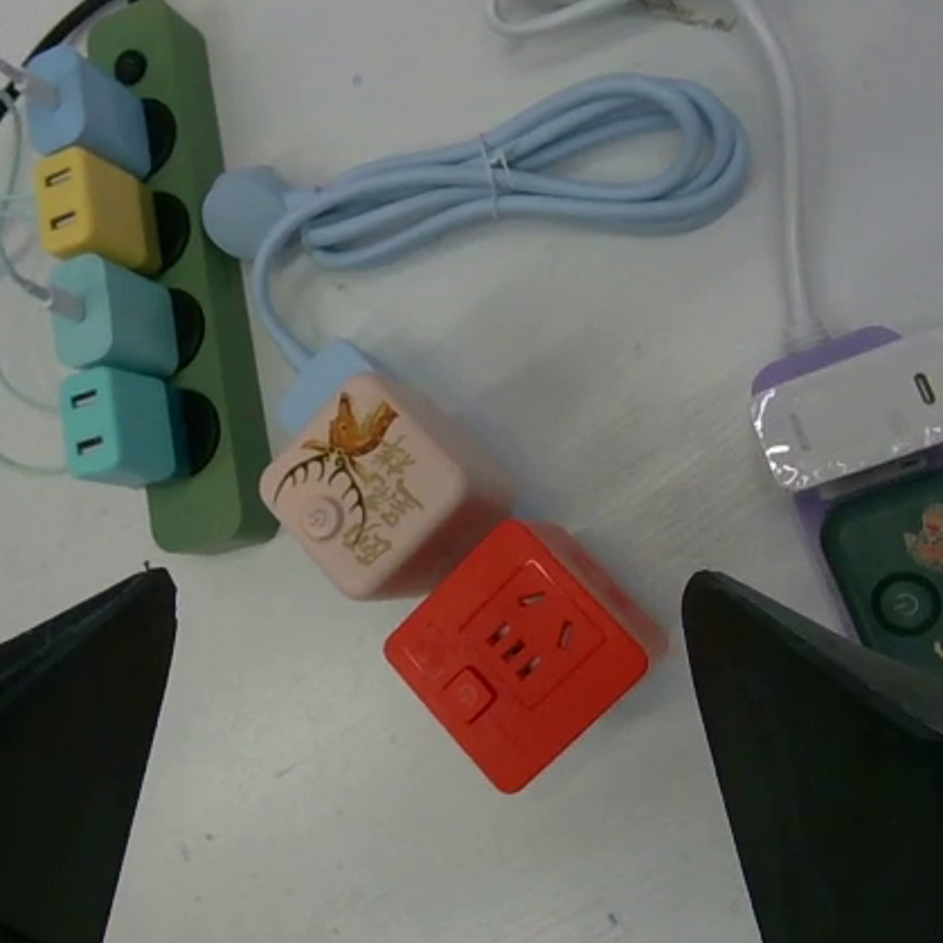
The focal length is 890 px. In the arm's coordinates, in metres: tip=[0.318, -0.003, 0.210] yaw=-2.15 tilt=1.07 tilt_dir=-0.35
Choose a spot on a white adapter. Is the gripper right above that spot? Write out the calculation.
White adapter: pixel (869, 408)
Going straight down, the gripper lands at: (578, 607)
Gap right in the picture ≈ 0.077 m
Gap up in the picture ≈ 0.050 m
Picture right, in the arm's axes = (cos(yaw), sin(yaw)) = (cos(-2.15), sin(-2.15)) = (-0.547, -0.837)
Picture up, in the arm's axes = (-sin(yaw), cos(yaw)) = (0.837, -0.547)
Move = gap right × picture right + gap up × picture up = 0.077 × (-0.547, -0.837) + 0.050 × (0.837, -0.547) = (0.000, -0.092) m
Target = tip + move = (0.318, -0.003) + (0.000, -0.092) = (0.318, -0.095) m
Length of the move = √(0.000² + (-0.092)²) = 0.092 m
Lined up (within 0.02 m)? 0.092 ≥ 0.02, so no
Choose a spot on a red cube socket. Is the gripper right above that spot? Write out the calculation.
Red cube socket: pixel (521, 656)
Going straight down, the gripper lands at: (578, 607)
Gap right in the picture ≈ -0.017 m
Gap up in the picture ≈ -0.014 m
Picture right, in the arm's axes = (cos(yaw), sin(yaw)) = (cos(-2.15), sin(-2.15)) = (-0.547, -0.837)
Picture up, in the arm's axes = (-sin(yaw), cos(yaw)) = (0.837, -0.547)
Move = gap right × picture right + gap up × picture up = -0.017 × (-0.547, -0.837) + (-0.014) × (0.837, -0.547) = (-0.002, 0.022) m
Target = tip + move = (0.318, -0.003) + (-0.002, 0.022) = (0.316, 0.019) m
Length of the move = √((-0.002)² + 0.022²) = 0.022 m
Lined up (within 0.02 m)? 0.022 ≥ 0.02, so no
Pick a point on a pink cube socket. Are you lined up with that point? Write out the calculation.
Pink cube socket: pixel (363, 487)
Going straight down, the gripper lands at: (578, 607)
Gap right in the picture ≈ -0.065 m
Gap up in the picture ≈ 0.037 m
Picture right, in the arm's axes = (cos(yaw), sin(yaw)) = (cos(-2.15), sin(-2.15)) = (-0.547, -0.837)
Picture up, in the arm's axes = (-sin(yaw), cos(yaw)) = (0.837, -0.547)
Move = gap right × picture right + gap up × picture up = -0.065 × (-0.547, -0.837) + 0.037 × (0.837, -0.547) = (0.067, 0.034) m
Target = tip + move = (0.318, -0.003) + (0.067, 0.034) = (0.385, 0.031) m
Length of the move = √(0.067² + 0.034²) = 0.075 m
Lined up (within 0.02 m)? 0.075 ≥ 0.02, so no
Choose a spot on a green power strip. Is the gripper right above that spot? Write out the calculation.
Green power strip: pixel (212, 498)
Going straight down, the gripper lands at: (578, 607)
Gap right in the picture ≈ -0.160 m
Gap up in the picture ≈ 0.044 m
Picture right, in the arm's axes = (cos(yaw), sin(yaw)) = (cos(-2.15), sin(-2.15)) = (-0.547, -0.837)
Picture up, in the arm's axes = (-sin(yaw), cos(yaw)) = (0.837, -0.547)
Move = gap right × picture right + gap up × picture up = -0.160 × (-0.547, -0.837) + 0.044 × (0.837, -0.547) = (0.124, 0.110) m
Target = tip + move = (0.318, -0.003) + (0.124, 0.110) = (0.442, 0.107) m
Length of the move = √(0.124² + 0.110²) = 0.166 m
Lined up (within 0.02 m)? 0.166 ≥ 0.02, so no
